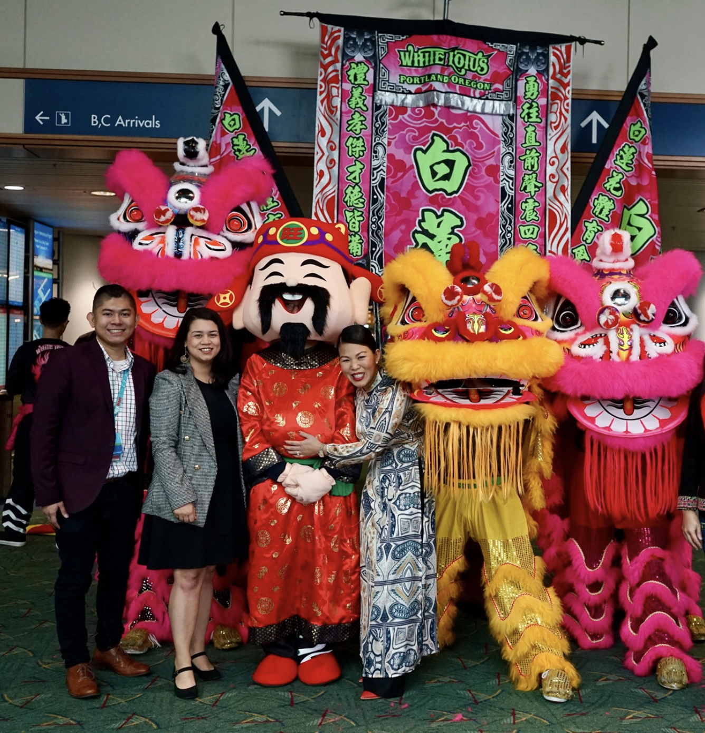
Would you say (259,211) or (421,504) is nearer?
(421,504)

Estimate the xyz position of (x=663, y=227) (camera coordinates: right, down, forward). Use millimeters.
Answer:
(3089, -1381, 7680)

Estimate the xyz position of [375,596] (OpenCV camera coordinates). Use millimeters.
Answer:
(76, 765, 2576)

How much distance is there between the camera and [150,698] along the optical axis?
2.54 meters

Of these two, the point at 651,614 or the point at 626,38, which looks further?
the point at 626,38

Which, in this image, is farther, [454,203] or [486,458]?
[454,203]

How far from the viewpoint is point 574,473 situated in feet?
9.98

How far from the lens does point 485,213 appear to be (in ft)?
11.6

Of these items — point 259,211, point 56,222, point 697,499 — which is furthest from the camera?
point 56,222

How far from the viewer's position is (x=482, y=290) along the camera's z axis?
256cm

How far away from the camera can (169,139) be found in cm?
389

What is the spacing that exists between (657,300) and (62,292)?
7.20m

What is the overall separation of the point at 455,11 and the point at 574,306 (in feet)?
6.17

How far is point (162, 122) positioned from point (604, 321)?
2.45 meters

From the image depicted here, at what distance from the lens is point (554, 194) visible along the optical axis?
3.59m

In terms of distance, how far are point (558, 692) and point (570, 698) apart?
0.07 metres

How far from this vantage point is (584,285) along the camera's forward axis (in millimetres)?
2764

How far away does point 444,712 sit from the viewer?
2.46 m

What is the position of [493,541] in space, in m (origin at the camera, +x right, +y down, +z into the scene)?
(0.50, 0.61, 2.72)

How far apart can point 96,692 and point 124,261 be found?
155 cm

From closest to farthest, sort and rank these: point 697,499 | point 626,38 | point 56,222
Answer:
point 697,499 < point 626,38 < point 56,222

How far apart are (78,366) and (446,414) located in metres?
1.22

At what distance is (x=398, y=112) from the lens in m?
3.56
